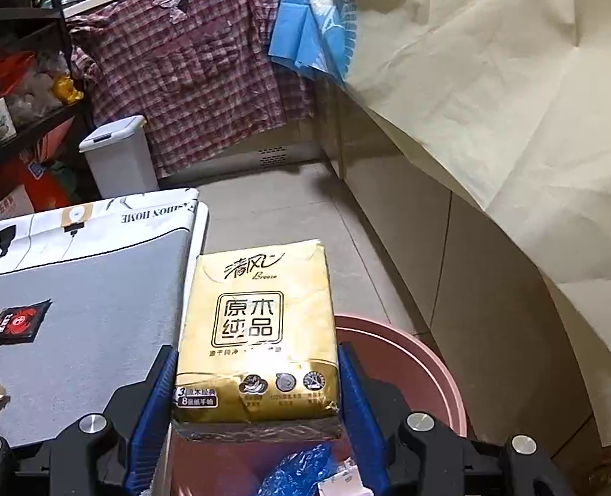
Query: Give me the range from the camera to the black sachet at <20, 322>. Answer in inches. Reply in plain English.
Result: The range from the camera to the black sachet at <20, 322> is 12.9 inches.
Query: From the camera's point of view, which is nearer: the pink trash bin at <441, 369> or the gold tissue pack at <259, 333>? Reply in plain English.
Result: Of the gold tissue pack at <259, 333> and the pink trash bin at <441, 369>, the one nearer the lens is the gold tissue pack.
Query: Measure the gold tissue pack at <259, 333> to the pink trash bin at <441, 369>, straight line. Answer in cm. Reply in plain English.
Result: Measured in 3D, the distance from the gold tissue pack at <259, 333> to the pink trash bin at <441, 369> is 24.2 centimetres.
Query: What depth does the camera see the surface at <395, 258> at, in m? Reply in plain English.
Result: The camera is separated from the surface at <395, 258> by 0.703 metres.
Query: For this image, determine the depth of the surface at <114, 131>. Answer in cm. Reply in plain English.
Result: The surface at <114, 131> is at a depth of 98.5 centimetres.
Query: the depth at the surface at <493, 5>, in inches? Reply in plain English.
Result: The surface at <493, 5> sits 7.3 inches from the camera.
